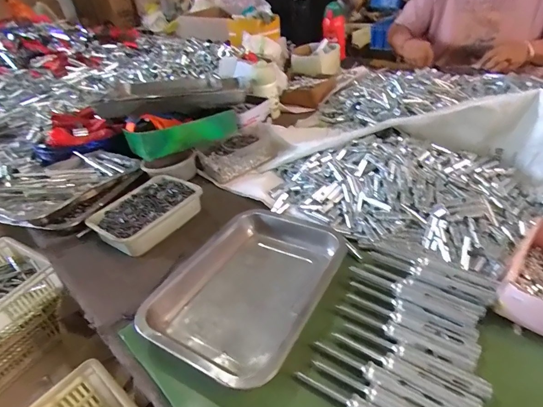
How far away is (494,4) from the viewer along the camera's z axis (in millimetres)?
1093

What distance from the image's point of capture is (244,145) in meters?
0.725

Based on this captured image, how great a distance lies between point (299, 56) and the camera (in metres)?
1.174

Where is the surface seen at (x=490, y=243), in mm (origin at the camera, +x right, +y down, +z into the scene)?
(299, 54, 464)

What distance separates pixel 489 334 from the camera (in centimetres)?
37.8

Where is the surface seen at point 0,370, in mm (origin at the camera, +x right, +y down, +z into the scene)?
(-751, 462, 944)

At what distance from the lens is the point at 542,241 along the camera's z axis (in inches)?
17.05

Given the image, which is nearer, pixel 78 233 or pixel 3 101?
pixel 78 233

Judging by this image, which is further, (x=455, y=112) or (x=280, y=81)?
(x=280, y=81)

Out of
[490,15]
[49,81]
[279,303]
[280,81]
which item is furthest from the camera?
[49,81]

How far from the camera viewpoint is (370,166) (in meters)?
0.603

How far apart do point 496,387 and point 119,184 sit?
680 mm

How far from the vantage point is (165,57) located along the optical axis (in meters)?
1.139

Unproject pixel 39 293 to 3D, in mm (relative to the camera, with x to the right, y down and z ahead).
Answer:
(-696, 269, 1023)

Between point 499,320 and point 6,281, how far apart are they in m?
1.279

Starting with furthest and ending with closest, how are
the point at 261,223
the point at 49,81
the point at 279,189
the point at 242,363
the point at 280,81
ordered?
the point at 49,81 > the point at 280,81 > the point at 279,189 > the point at 261,223 > the point at 242,363

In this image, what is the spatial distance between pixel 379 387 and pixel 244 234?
28.7cm

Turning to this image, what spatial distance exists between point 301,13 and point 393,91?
0.890 metres

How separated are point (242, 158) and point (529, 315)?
21.60 inches

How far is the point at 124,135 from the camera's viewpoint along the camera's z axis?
2.625 ft

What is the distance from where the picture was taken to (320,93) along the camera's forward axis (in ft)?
3.299

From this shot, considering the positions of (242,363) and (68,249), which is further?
(68,249)

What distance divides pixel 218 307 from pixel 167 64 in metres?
0.899
